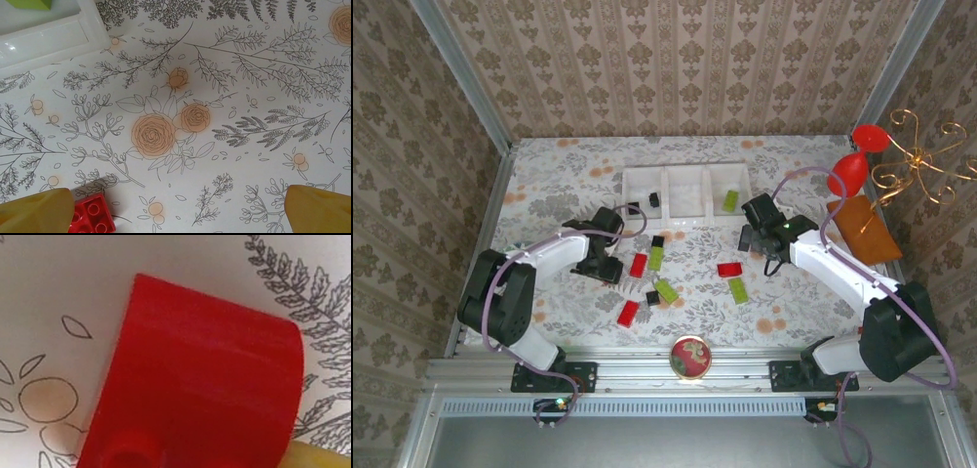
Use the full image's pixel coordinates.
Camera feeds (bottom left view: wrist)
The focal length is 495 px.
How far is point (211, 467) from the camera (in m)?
0.081
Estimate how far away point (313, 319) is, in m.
0.091
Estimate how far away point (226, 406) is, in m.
0.078
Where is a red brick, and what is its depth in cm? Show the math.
Location: (203, 388)
Edge pixels: (96, 408), (276, 466)
Size in pixels = √((276 − 96)² + (466 − 408)²) = 189 px
Real size ≈ 3.1 cm
Distance = focal length × real size / size in pixels = 495 × 3.1 / 189 = 8.1 cm
